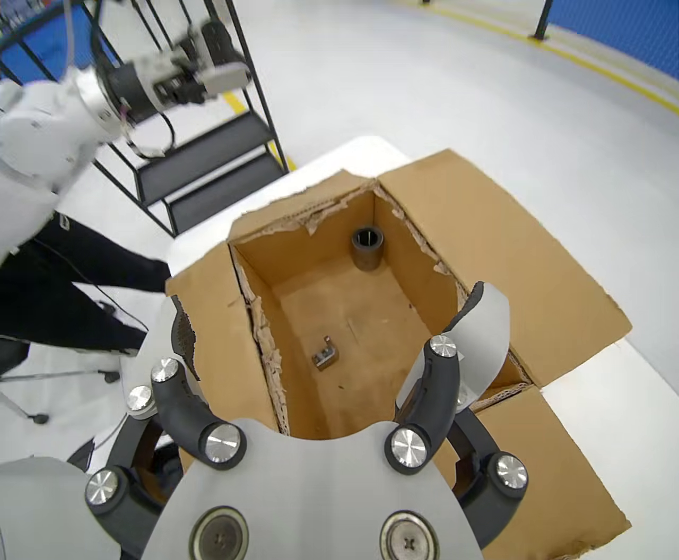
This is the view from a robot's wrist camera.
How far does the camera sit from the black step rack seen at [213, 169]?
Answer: It's 1.29 metres away.
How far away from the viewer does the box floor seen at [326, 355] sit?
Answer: The box floor seen at [326, 355] sits about 0.40 metres away.
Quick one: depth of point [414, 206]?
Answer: That's 0.32 metres.
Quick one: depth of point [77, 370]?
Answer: Its depth is about 1.20 metres.
